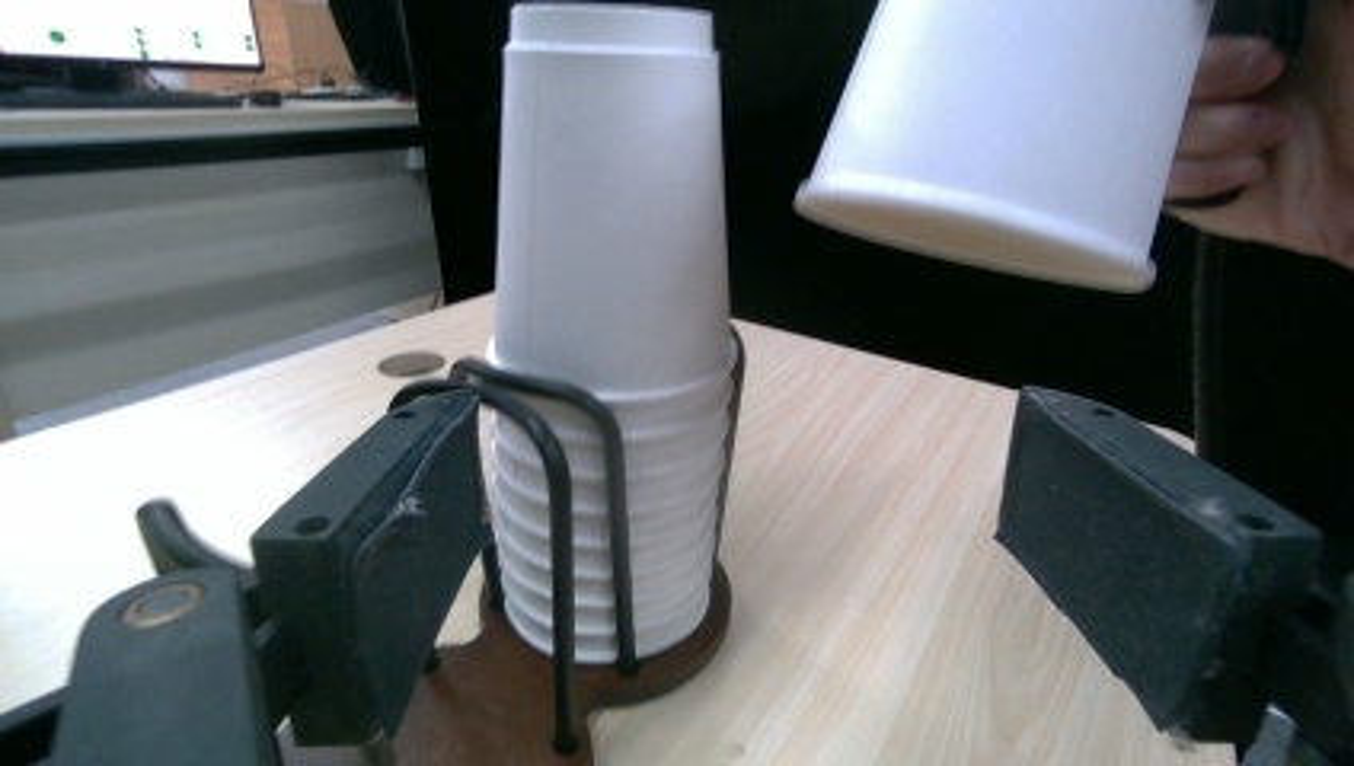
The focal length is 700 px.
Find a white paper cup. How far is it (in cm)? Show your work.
Location: (997, 148)
Edges: (849, 79), (1173, 151)
Apparent size = √((1173 − 849)² + (151 − 79)²) = 332 px
Real size ≈ 6.9 cm
Distance from the camera = focal length × real size ÷ apparent size = 700 × 6.9 ÷ 332 = 14.5 cm
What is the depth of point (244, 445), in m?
0.413
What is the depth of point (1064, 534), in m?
0.072
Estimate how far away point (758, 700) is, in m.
0.264
